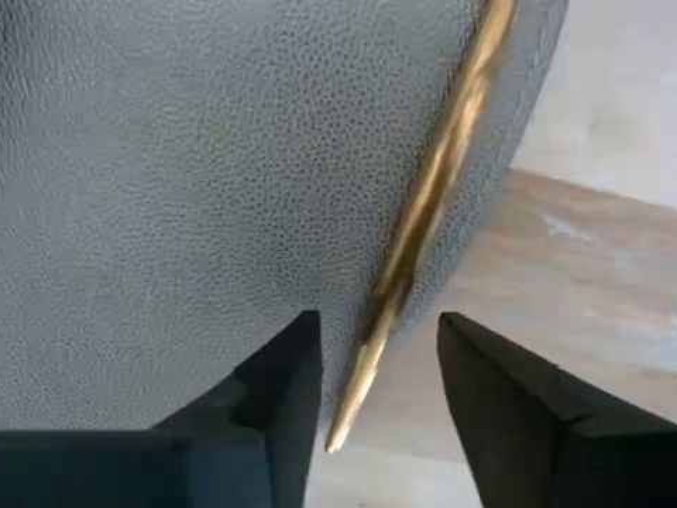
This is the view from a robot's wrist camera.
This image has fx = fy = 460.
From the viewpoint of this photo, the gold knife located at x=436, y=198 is 11.2 cm away.
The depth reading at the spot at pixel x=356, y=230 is 11.6 cm.
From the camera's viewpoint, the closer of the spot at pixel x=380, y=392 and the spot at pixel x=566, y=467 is the spot at pixel x=566, y=467.
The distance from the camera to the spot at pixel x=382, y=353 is 13.1 cm.
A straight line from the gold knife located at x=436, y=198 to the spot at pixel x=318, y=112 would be 3.5 cm long.
